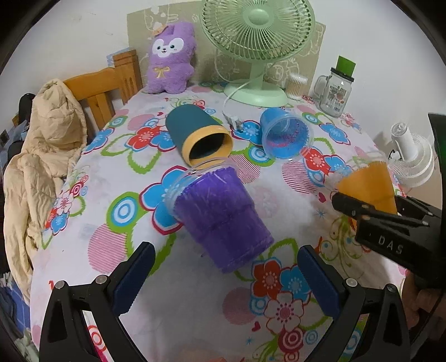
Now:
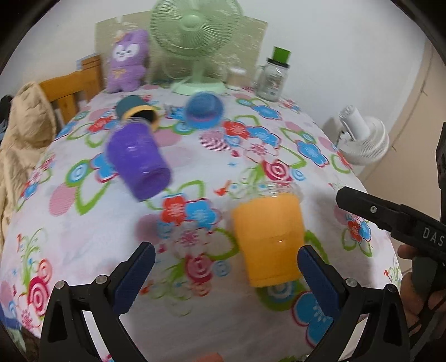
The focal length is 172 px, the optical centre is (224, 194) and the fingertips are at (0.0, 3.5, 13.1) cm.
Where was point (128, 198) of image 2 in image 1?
[207, 264]
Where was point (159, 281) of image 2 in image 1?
[253, 357]
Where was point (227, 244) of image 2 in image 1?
[319, 314]
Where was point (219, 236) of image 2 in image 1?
[313, 307]
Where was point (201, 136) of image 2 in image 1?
[283, 169]
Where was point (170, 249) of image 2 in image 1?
[264, 326]
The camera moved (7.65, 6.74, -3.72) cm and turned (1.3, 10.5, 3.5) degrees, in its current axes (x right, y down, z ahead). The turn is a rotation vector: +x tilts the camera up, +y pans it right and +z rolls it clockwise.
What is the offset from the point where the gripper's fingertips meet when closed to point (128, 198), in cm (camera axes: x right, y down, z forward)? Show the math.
Same point in image 1: (207, 264)
Lens distortion: noticeable, but triangulation still works here
Without the rotation = (207, 264) rotated by (-1.3, -10.5, -3.5) degrees = (179, 273)
Disparity in y = 273 - 198 = 75 px
Pixels from centre = 273 - 194 = 79 px
Depth = (focal length × move down - pixels from centre × move ahead) / disparity = (172 × 6.74 - 79 × (-3.72)) / 75 = (1159.28 - (-293.88)) / 75 = 1453.16 / 75 = 19.4 cm
Right of the camera ≈ -12.4 cm
Down from the camera ≈ 0.5 cm
From the fingertips = (right, down, depth) - fingertips = (-12.4, 0.5, 19.4) - (0.0, 3.5, 13.1) = (-12.4, -3.0, 6.3) cm
Between the fingers? no
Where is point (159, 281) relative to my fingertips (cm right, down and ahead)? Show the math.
Same point in image 1: (253, 357)
Lens distortion: too large to triangulate
Depth by eye ≈ 13.8 cm
Right of the camera ≈ -6.1 cm
Down from the camera ≈ 8.2 cm
From the fingertips = (right, down, depth) - fingertips = (-6.1, 8.2, 13.8) - (0.0, 3.5, 13.1) = (-6.1, 4.7, 0.7) cm
Between the fingers? no
